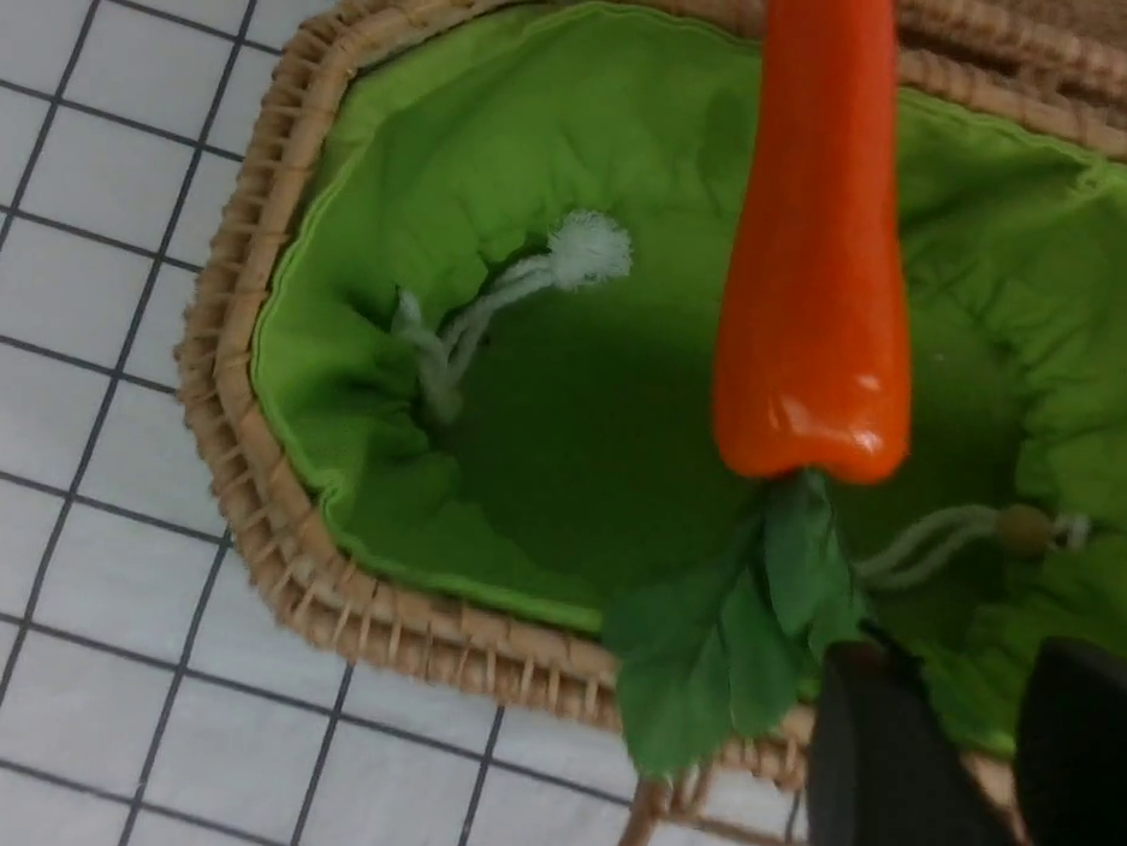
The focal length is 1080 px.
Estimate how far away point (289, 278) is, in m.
0.231
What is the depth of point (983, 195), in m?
0.286
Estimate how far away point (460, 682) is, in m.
0.226
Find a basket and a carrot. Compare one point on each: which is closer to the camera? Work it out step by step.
Basket: at (401, 629), depth ≈ 22.4 cm
Carrot: at (812, 356), depth ≈ 17.7 cm
Comparison: 17.7 < 22.4
Answer: carrot
